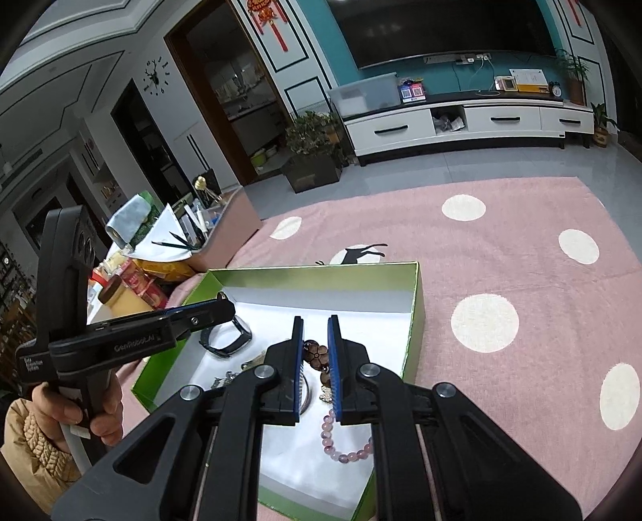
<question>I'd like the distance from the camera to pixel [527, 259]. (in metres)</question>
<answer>0.214 m.</answer>
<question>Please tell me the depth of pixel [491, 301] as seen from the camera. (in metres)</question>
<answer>Maybe 0.206 m.</answer>
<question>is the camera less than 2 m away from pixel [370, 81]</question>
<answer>Yes</answer>
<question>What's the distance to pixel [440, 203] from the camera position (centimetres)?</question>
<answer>The depth is 35.6 cm.</answer>
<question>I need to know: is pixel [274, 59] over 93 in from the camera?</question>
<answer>No</answer>
